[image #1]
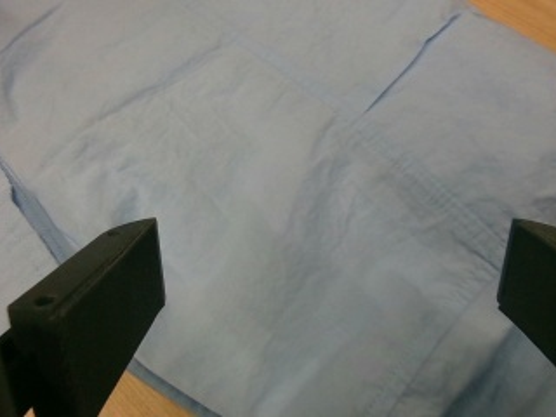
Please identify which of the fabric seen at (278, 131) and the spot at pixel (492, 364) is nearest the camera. The spot at pixel (492, 364)
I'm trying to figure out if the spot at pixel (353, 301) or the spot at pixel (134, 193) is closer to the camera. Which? The spot at pixel (353, 301)
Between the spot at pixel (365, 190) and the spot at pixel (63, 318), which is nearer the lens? The spot at pixel (63, 318)
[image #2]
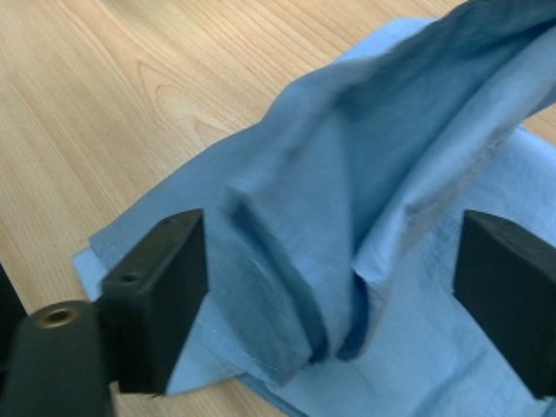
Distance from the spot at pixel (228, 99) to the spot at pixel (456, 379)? 8.2 inches
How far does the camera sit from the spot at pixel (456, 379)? 6.6 inches
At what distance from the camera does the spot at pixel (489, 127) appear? 4.8 inches
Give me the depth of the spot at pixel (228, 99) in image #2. 10.0 inches
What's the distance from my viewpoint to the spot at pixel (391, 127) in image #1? 6.3 inches
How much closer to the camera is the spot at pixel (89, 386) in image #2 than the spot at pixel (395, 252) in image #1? 3.8 inches
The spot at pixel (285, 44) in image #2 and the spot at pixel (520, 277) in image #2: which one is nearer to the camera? The spot at pixel (520, 277) in image #2
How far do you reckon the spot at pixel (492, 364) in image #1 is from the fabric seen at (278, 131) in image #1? 4.9 inches
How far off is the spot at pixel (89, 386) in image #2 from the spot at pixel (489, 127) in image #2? 5.1 inches
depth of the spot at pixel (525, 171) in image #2 8.3 inches
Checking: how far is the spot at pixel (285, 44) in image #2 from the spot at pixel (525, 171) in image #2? 7.3 inches
